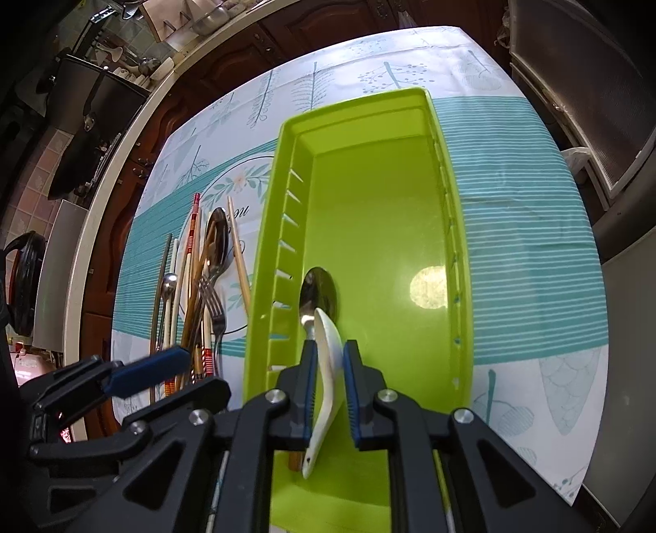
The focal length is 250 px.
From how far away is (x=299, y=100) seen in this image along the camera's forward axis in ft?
0.841

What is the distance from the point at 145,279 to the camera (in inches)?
12.16

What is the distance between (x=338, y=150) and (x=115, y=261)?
591mm

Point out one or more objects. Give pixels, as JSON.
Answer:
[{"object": "white ceramic soup spoon", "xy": [325, 369]}]

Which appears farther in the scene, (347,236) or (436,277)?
(347,236)

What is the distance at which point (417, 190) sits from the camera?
0.163 meters

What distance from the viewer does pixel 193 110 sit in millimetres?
637

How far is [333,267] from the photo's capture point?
0.577ft

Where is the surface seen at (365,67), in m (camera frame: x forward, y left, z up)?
(0.229, -0.046, 0.272)

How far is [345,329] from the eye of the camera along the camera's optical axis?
16.2 centimetres

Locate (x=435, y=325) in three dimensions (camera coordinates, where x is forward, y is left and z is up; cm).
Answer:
(13.8, -6.3, -2.6)

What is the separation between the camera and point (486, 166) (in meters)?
0.147

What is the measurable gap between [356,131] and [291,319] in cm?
15.7

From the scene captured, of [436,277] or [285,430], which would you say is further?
[436,277]

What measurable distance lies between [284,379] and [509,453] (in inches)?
3.41

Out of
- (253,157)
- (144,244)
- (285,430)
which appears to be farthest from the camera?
(144,244)

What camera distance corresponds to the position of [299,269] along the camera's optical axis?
7.08 inches

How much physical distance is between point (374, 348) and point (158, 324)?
0.273 metres
